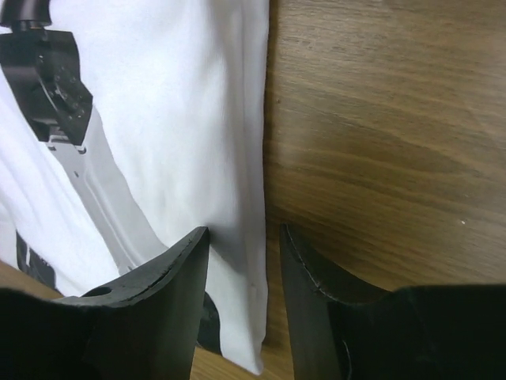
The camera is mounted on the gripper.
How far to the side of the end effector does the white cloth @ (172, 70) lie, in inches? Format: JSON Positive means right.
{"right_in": -1.1}
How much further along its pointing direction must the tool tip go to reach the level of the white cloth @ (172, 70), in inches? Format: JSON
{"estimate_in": 1.4}
